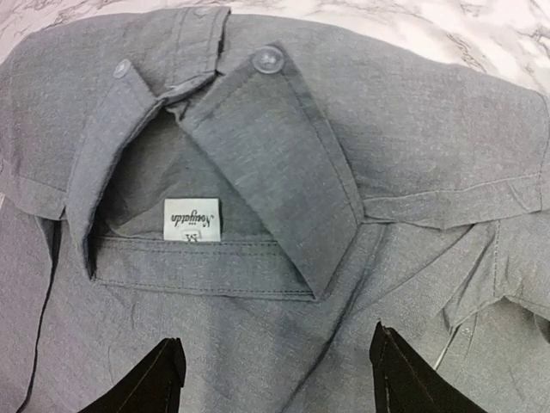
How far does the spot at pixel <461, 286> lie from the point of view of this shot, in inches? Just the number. 5.5
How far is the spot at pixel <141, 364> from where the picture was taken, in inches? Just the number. 2.9
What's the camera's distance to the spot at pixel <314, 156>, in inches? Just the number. 5.0
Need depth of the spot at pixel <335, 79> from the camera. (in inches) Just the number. 5.0
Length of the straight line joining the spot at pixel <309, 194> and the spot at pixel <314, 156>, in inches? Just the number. 0.7
